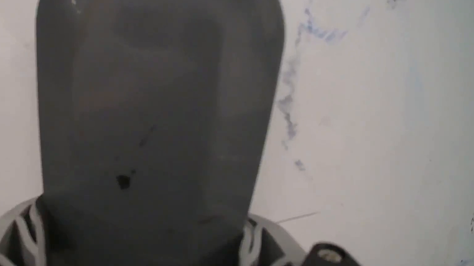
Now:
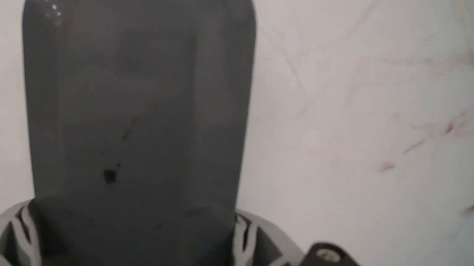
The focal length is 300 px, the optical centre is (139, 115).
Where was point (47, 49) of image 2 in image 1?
moved
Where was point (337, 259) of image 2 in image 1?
on the gripper
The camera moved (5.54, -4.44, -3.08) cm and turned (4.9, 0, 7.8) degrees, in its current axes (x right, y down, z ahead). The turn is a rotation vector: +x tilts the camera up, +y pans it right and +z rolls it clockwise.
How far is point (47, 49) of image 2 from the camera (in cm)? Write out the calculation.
Same point in image 1: it moved, so can't triangulate
Estimated depth: about 7.6 cm
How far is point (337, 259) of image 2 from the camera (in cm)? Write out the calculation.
Same point in image 1: it moves with the camera, so can't triangulate
Estimated depth: about 6.9 cm
